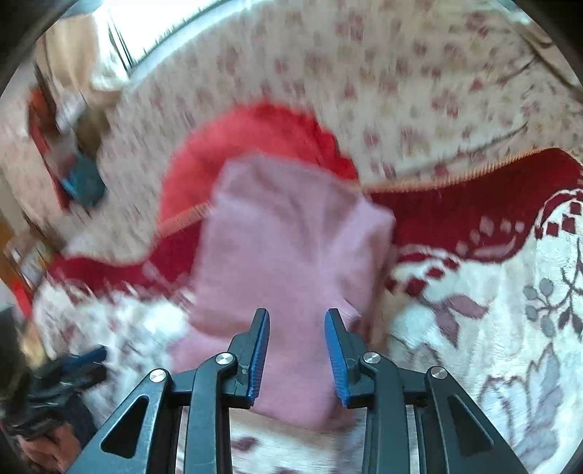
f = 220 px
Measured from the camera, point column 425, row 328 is 18.6cm away.
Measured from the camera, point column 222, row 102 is 38.9cm away.
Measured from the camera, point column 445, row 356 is 15.6cm away.
